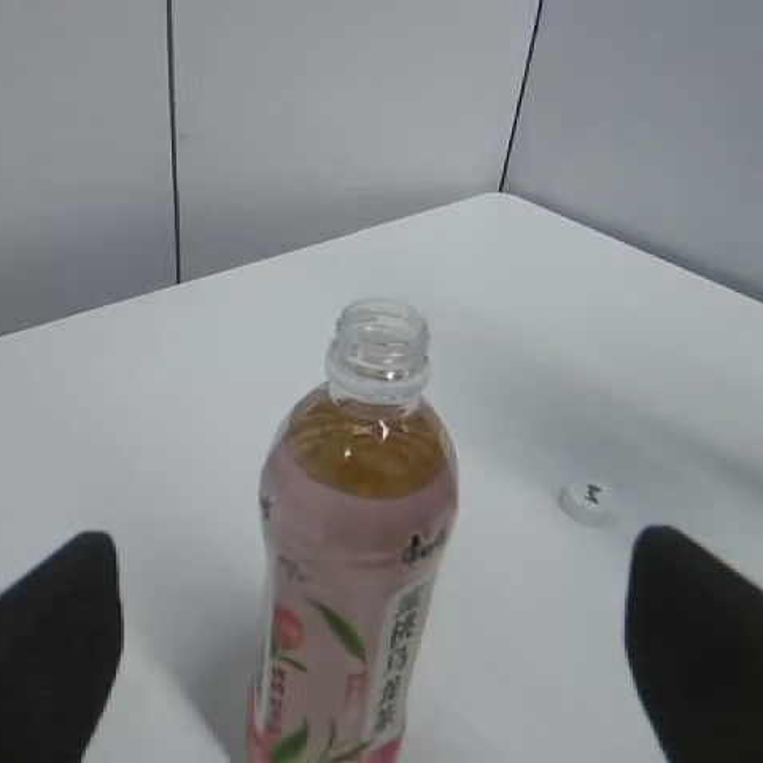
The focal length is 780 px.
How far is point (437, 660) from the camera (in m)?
0.373
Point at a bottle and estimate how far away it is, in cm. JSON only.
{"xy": [360, 476], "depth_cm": 22.8}
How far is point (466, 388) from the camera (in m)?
0.567
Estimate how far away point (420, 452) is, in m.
0.234
